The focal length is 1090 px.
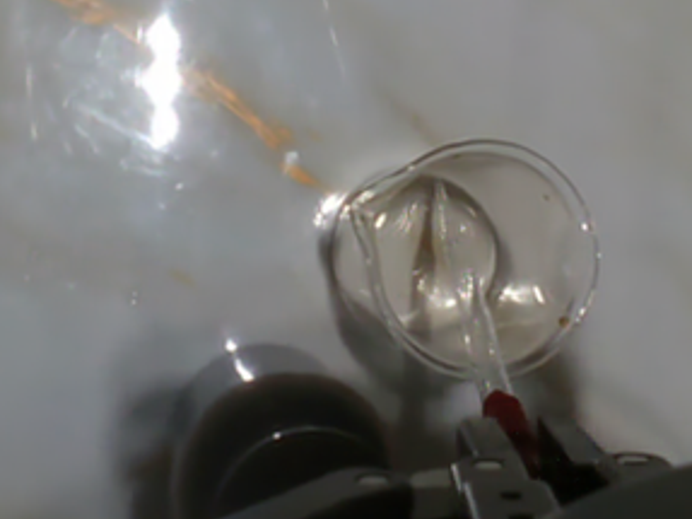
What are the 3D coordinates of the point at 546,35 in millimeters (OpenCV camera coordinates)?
(63, -70, 340)

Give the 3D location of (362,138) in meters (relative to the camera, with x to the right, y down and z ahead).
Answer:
(0.005, -0.037, 0.330)

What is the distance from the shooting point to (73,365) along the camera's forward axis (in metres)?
0.317

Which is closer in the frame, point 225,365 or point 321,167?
point 225,365

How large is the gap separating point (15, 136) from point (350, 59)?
10.1cm

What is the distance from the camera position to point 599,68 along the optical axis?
343 mm

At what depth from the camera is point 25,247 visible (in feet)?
1.030

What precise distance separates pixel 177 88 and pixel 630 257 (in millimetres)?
151

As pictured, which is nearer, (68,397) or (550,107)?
(68,397)

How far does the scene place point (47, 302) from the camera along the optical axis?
31.6 cm

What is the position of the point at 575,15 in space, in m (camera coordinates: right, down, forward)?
(0.072, -0.077, 0.341)

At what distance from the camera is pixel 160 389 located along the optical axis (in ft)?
1.056

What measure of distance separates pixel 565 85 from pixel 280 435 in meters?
0.173

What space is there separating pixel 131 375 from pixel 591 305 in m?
0.144

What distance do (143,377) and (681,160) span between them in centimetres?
18.1

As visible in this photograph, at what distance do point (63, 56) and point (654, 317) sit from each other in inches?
7.82

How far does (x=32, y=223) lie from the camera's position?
31.4 centimetres

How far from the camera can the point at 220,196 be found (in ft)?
1.061

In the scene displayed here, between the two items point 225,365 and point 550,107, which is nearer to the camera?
point 225,365

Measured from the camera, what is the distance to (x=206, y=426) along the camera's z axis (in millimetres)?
239

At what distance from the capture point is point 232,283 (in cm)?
32.5
